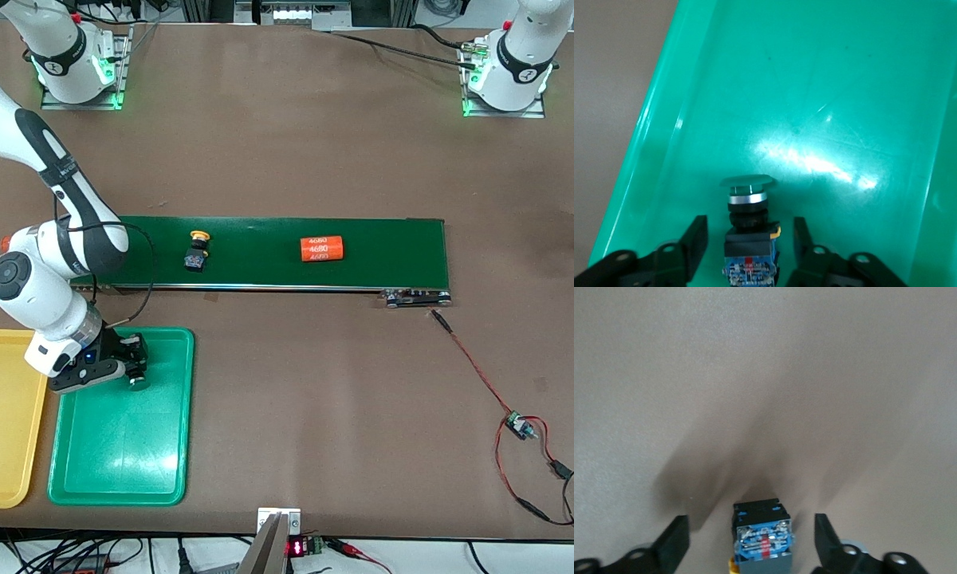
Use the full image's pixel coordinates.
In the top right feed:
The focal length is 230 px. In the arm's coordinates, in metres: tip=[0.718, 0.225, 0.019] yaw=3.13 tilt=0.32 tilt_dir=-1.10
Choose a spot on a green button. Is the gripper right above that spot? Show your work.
Green button: pixel (749, 224)
Spot straight below the gripper: (751, 228)
Gap right in the picture: about 0.000 m
Gap up in the picture: about 0.004 m
Picture right, in the arm's axes = (cos(yaw), sin(yaw)) = (cos(3.13), sin(3.13)) = (-1.000, 0.012)
Picture up, in the arm's axes = (-sin(yaw), cos(yaw)) = (-0.012, -1.000)
Move = gap right * picture right + gap up * picture up = 0.000 * (-1.000, 0.012) + 0.004 * (-0.012, -1.000) = (0.000, -0.004) m
Target = tip + move = (0.718, 0.225) + (0.000, -0.004) = (0.718, 0.221) m
Distance to move = sqrt(0.000^2 + (-0.004)^2) = 0.004 m
Lined up (within 0.02 m)? 0.004 < 0.02, so yes
